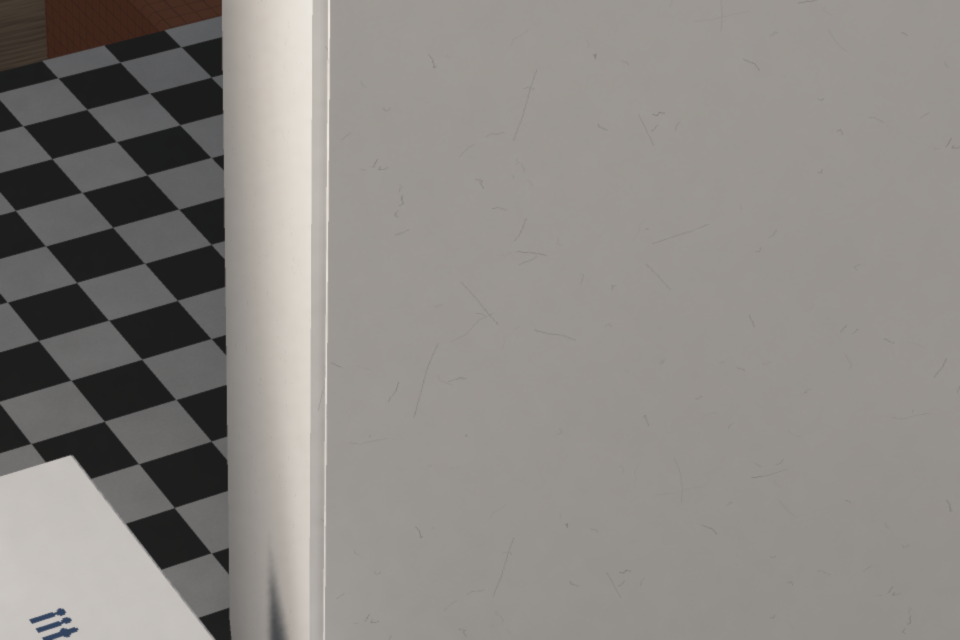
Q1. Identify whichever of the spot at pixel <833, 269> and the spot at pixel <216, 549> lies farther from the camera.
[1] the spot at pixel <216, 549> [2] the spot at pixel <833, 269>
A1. 1

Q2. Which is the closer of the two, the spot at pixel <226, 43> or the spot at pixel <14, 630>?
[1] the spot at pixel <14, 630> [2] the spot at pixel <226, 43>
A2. 1

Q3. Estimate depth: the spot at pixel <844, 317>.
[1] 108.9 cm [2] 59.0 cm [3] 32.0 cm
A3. 2

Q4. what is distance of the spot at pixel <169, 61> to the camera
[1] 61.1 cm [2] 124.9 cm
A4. 2

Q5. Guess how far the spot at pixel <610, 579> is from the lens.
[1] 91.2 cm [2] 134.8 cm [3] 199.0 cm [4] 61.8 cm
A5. 4

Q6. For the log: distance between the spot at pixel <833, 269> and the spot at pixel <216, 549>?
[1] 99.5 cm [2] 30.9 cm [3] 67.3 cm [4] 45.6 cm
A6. 4

